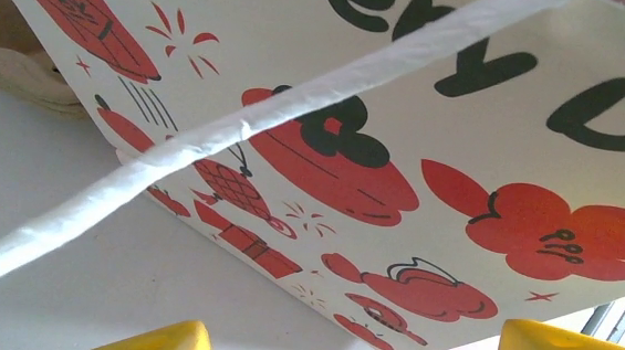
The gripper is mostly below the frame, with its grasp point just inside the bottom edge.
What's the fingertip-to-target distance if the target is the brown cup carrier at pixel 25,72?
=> Approximately 25.0 cm.
